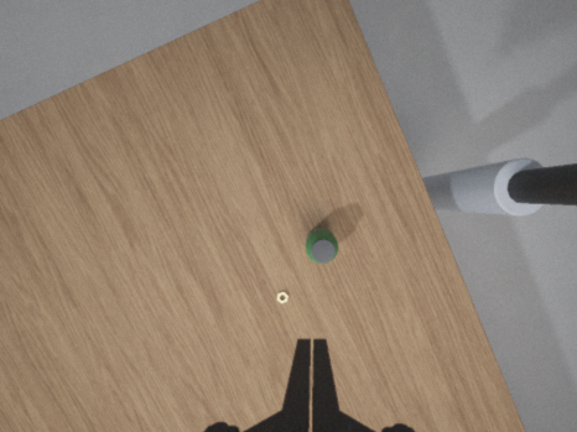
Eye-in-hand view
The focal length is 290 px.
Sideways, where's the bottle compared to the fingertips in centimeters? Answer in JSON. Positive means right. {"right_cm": 1.0}
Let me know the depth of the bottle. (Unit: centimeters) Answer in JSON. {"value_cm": 37.4}
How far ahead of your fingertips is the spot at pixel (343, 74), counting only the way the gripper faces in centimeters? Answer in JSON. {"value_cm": 36.1}
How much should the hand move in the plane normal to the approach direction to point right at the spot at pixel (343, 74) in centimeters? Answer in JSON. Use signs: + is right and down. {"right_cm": 4.6, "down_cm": -25.5}
